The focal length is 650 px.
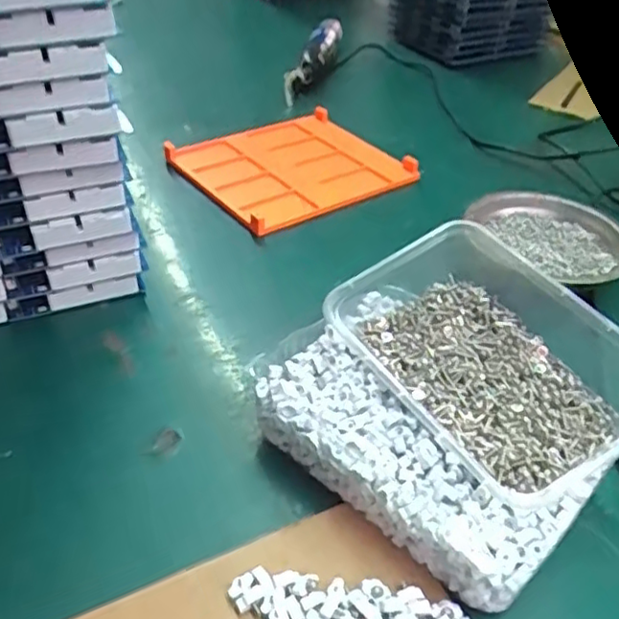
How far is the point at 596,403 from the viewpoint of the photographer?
1.109 ft

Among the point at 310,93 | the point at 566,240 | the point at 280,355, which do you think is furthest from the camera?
the point at 310,93

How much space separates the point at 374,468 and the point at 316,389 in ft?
0.208

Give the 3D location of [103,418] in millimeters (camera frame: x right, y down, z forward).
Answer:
(-122, 64, 384)

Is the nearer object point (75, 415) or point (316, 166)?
point (75, 415)

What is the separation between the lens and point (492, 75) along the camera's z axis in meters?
0.848

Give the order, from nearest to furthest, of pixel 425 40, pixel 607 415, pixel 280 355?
pixel 607 415 < pixel 280 355 < pixel 425 40

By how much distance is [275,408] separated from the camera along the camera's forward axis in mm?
352

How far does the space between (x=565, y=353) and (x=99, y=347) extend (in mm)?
295

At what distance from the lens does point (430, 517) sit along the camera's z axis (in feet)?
0.991

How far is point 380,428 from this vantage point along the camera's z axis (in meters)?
0.343

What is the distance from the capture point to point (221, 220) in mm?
562

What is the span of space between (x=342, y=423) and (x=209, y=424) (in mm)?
89

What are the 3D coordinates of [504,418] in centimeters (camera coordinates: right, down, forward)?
(10.2, 5.7, 33.9)

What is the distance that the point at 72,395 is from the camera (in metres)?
0.406

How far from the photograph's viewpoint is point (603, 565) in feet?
1.047

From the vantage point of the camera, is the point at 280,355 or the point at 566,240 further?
the point at 566,240

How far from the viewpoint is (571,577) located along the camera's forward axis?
31.2 centimetres

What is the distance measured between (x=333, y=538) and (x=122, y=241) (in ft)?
0.798

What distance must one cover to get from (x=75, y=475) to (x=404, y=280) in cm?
21.9

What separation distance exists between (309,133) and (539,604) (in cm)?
50.2

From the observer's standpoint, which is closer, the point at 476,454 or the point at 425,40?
the point at 476,454

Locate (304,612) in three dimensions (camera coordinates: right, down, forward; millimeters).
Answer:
(-2, 136, 291)
